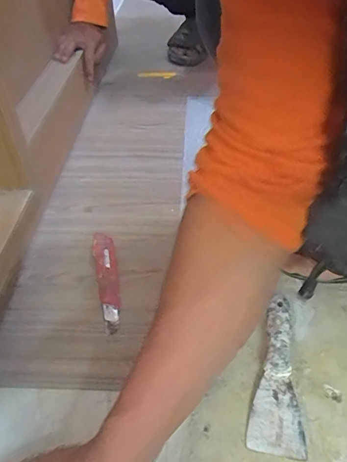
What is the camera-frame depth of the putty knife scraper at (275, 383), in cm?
43.7
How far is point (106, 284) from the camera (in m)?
0.516
